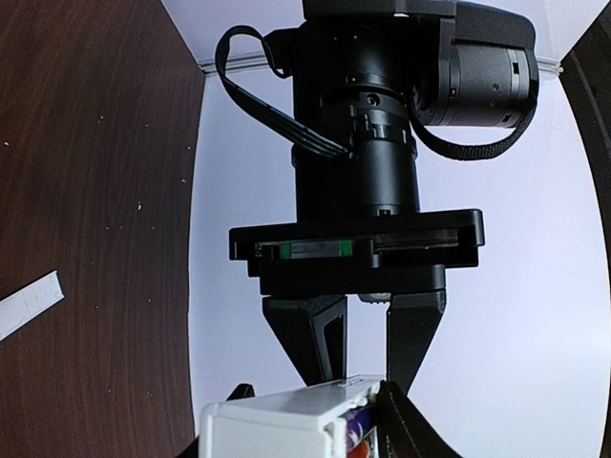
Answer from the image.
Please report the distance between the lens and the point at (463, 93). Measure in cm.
Roughly 13.3 centimetres.

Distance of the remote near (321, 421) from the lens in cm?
4.3 centimetres, roughly.

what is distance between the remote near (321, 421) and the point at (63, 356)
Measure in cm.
It comes to 33.9 centimetres.

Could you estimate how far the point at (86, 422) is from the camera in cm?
I'd estimate 25.1 centimetres.

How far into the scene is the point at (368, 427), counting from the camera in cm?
Looks like 7.2 centimetres.

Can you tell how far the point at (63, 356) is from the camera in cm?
24.5 centimetres or so.

